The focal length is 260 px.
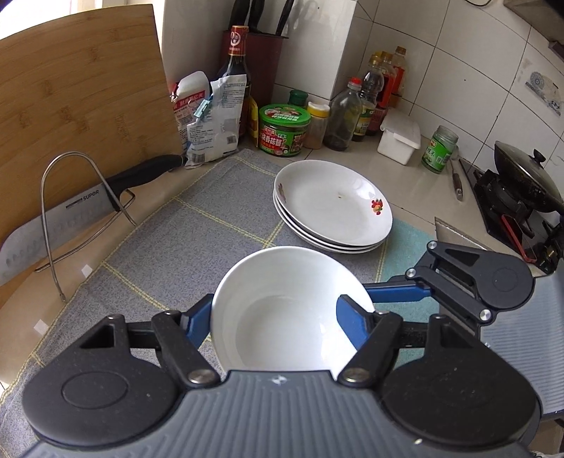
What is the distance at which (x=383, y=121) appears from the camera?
60.2cm

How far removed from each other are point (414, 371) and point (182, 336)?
73 millimetres

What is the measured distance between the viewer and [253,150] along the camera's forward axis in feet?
1.684

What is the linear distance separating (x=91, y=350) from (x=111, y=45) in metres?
0.345

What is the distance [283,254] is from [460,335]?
119mm

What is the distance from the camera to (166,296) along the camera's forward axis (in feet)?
0.896

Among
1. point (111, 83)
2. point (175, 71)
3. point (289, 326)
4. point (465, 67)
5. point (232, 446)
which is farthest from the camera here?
point (465, 67)

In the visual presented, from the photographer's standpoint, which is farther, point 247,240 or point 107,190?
point 247,240

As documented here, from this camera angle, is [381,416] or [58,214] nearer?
[381,416]

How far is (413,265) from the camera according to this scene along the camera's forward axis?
37.4cm

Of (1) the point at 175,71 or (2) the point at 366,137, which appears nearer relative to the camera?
(1) the point at 175,71

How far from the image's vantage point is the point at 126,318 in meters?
0.242

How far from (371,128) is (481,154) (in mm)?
553

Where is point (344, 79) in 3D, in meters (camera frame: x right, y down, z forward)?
(0.159, -0.382, 0.542)

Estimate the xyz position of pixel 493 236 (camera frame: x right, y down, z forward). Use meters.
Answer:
(0.536, -0.001, 0.495)

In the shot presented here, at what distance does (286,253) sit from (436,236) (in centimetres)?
44.8

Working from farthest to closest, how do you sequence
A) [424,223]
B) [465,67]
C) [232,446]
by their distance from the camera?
[465,67], [424,223], [232,446]

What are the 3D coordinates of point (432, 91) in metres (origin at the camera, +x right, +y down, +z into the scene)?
(0.554, -0.529, 0.723)

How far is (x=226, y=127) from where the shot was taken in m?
0.433

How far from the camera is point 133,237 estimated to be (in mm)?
314

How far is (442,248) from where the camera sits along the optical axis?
0.160 meters

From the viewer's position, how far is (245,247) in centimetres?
34.1

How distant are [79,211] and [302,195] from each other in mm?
315
